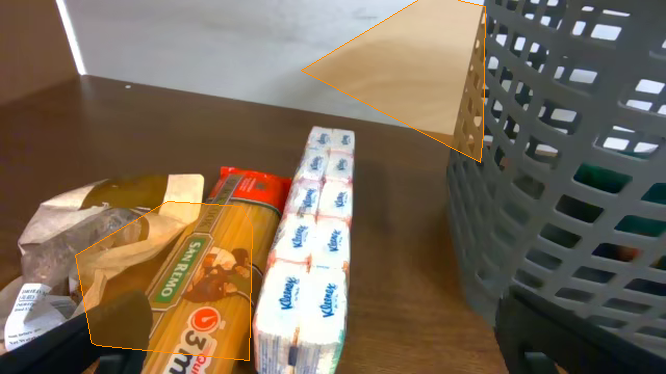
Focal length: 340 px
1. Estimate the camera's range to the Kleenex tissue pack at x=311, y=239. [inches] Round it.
10
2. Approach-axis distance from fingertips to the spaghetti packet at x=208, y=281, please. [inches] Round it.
5
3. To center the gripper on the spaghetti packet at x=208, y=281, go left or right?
left
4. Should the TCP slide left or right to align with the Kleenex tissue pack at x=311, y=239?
left
